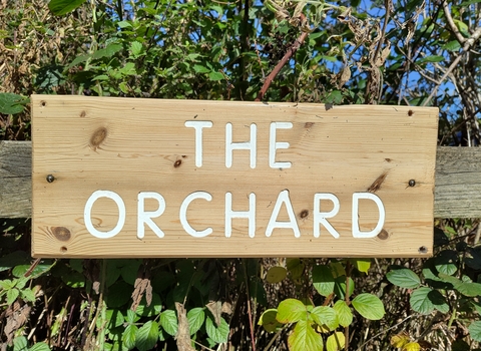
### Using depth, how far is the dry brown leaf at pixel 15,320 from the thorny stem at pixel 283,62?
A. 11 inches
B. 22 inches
B

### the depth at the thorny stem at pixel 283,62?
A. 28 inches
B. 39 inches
B

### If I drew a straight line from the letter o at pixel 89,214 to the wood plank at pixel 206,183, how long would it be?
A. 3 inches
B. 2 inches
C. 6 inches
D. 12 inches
C

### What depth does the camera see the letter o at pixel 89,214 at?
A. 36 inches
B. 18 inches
A

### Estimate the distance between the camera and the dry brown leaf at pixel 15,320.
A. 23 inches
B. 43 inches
B

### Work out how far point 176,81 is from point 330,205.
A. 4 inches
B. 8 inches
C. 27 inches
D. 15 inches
D

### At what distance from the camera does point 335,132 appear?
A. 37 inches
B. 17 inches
A

